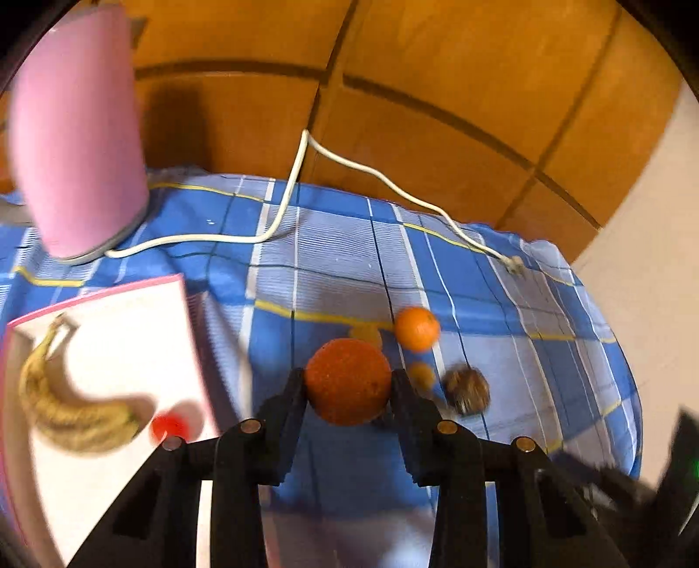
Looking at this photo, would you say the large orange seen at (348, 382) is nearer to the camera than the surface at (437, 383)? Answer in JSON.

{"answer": true}

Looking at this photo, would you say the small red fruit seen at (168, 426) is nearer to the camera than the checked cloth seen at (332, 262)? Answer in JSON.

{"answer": true}

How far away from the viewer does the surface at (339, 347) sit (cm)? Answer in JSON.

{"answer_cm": 10.7}

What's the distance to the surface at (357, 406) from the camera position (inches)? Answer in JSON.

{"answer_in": 4.0}

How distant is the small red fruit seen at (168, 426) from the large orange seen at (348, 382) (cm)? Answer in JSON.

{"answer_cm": 10.5}

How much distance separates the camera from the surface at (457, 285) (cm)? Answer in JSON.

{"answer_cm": 30.7}

